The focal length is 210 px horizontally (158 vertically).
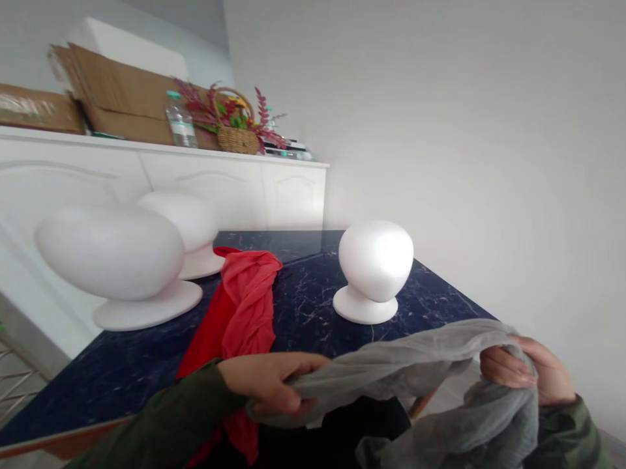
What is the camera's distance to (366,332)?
1.344 ft

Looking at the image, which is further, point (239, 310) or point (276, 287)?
point (276, 287)

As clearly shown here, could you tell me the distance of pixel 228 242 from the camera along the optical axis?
2.973 feet

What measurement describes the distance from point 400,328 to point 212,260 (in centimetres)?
55.4

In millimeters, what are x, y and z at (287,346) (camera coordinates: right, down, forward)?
(-44, 280, 398)

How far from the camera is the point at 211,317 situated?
1.543 feet

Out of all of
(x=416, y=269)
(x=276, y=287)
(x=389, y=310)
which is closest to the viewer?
(x=389, y=310)

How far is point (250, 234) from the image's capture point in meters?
1.003

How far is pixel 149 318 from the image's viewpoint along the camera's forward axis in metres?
0.432

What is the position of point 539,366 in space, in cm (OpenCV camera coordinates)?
(22.6, 17.8, 15.2)

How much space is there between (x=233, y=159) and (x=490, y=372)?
109.0 centimetres

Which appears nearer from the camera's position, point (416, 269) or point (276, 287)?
point (276, 287)

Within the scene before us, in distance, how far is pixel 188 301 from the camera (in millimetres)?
512

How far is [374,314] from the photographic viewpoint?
0.433 m

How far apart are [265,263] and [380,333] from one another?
413 mm

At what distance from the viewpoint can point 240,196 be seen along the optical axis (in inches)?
41.99

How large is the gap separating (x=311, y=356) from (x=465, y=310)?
455mm

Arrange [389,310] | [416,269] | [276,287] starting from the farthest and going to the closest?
[416,269] → [276,287] → [389,310]

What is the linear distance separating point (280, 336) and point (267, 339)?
0.137 ft

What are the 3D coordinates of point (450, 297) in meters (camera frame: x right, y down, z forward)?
(0.394, 0.243, 0.511)

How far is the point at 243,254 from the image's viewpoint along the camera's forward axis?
0.681 metres

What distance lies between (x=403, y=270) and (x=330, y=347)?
0.237 meters
